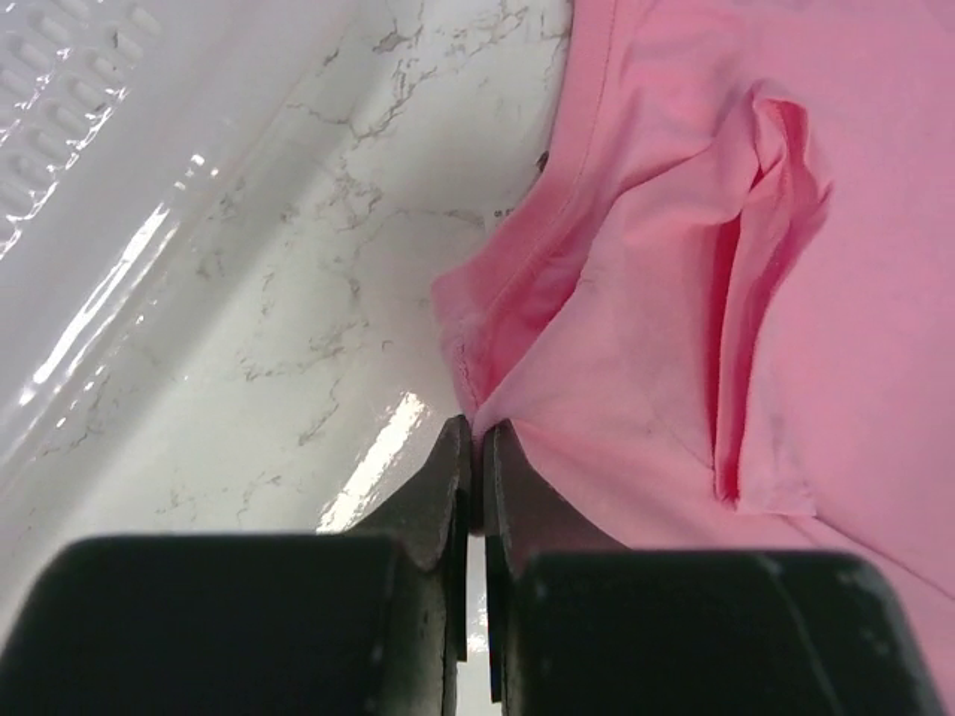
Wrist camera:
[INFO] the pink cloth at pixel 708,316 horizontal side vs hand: right
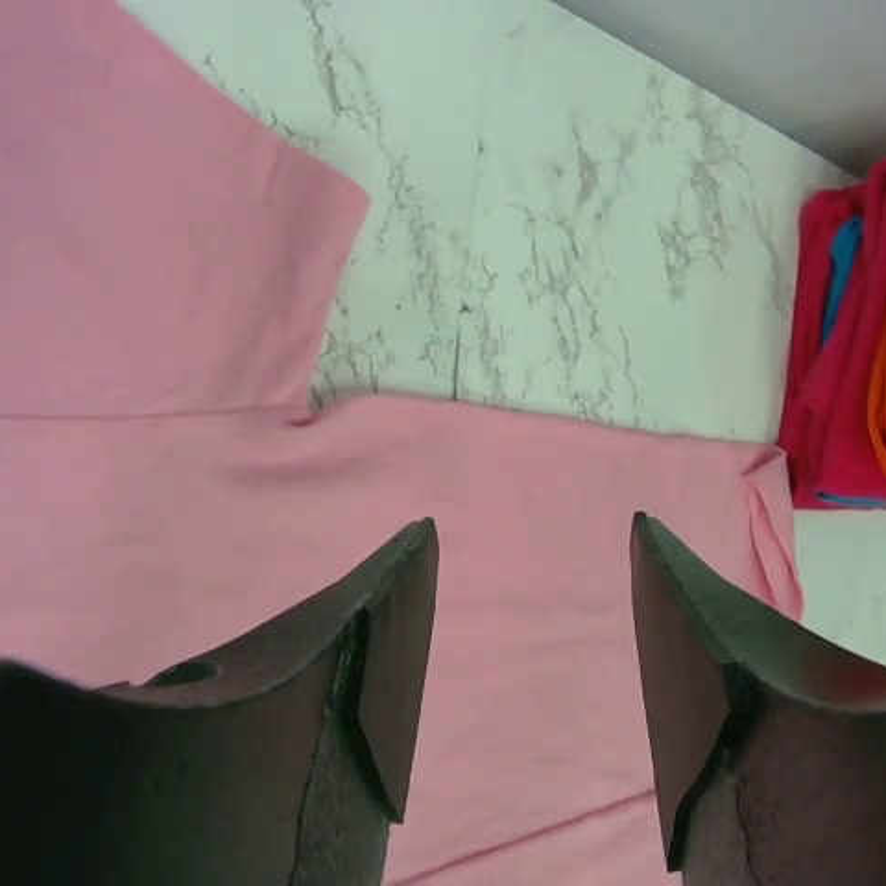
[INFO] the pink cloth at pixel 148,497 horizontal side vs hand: left
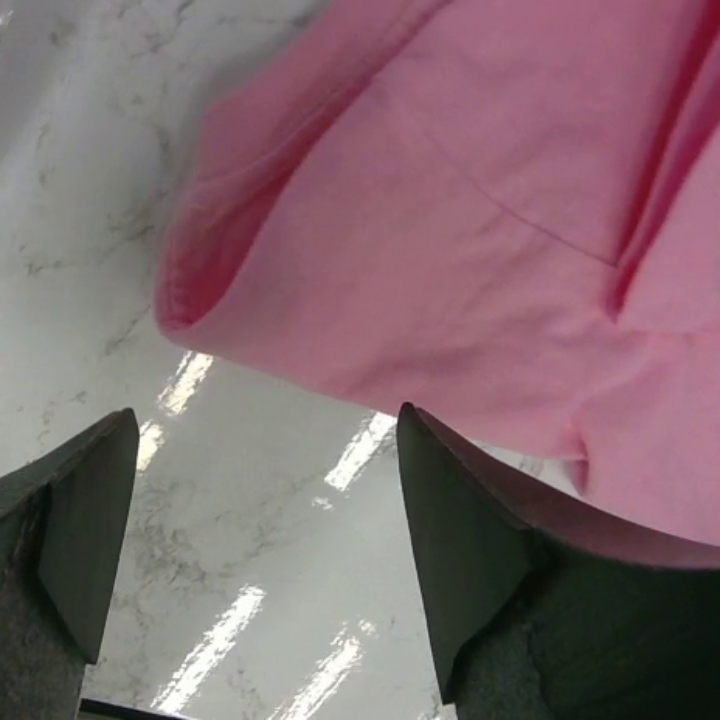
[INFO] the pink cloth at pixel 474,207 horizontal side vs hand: right
